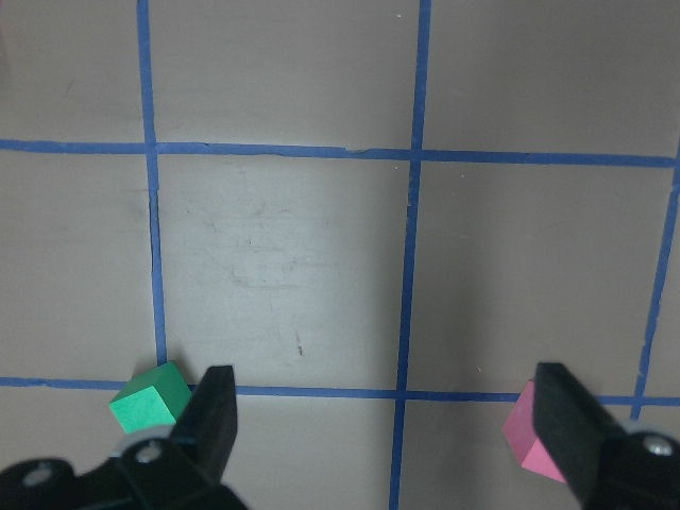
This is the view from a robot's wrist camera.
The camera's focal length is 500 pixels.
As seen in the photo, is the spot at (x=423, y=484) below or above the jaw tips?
The spot at (x=423, y=484) appears below the jaw tips in the photo.

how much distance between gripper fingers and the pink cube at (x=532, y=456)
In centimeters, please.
Something like 36.2 centimeters.

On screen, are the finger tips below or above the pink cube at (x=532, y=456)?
The finger tips appear above the pink cube at (x=532, y=456) in the image.

